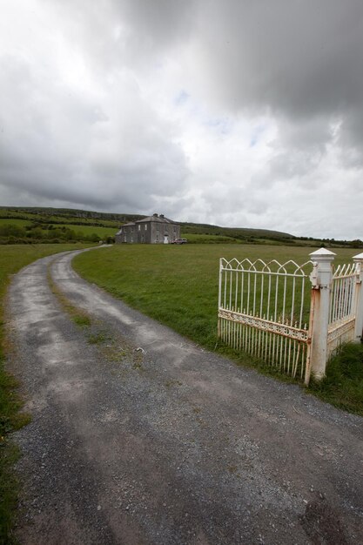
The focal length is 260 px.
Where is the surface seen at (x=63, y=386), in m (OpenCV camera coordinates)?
(-2.27, 2.19, 4.95)

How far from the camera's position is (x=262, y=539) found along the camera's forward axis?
2455mm

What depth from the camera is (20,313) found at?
9625mm

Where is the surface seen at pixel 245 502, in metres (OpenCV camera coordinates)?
(0.69, 2.51, 2.80)

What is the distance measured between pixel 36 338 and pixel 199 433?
5.69m

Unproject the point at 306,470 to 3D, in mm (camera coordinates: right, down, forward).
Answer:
(1555, 2456, 3182)

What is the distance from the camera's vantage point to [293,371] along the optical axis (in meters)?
5.33

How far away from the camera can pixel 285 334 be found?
533 cm

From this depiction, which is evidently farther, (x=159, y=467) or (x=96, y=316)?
(x=96, y=316)

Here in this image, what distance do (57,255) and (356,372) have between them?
124 feet

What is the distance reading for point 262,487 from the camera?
2973 mm

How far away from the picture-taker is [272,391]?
16.0ft

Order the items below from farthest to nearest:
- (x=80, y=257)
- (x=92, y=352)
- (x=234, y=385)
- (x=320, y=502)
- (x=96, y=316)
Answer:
(x=80, y=257) → (x=96, y=316) → (x=92, y=352) → (x=234, y=385) → (x=320, y=502)

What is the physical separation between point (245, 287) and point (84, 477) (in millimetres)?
12110

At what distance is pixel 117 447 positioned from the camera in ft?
11.4

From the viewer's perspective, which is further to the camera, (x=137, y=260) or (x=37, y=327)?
(x=137, y=260)

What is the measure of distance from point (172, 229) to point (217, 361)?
2942 inches

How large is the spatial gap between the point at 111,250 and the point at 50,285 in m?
28.4

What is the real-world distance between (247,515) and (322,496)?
91cm

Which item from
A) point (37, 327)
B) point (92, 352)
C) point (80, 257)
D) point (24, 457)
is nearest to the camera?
point (24, 457)

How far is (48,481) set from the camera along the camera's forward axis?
3.00 meters

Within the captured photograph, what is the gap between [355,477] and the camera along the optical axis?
3104mm
